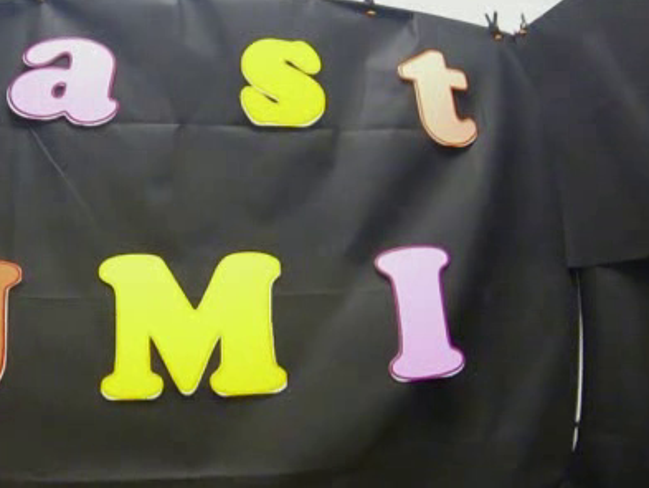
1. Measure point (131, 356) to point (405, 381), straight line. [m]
0.511 metres
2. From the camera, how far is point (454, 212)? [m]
1.086 metres
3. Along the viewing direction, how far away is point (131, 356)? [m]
0.840 metres
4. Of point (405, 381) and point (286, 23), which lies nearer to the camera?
point (405, 381)
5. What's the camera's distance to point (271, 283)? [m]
0.977 metres
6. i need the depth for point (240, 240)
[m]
0.987 metres
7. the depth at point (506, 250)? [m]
1.095 metres
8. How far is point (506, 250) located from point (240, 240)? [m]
0.564 metres
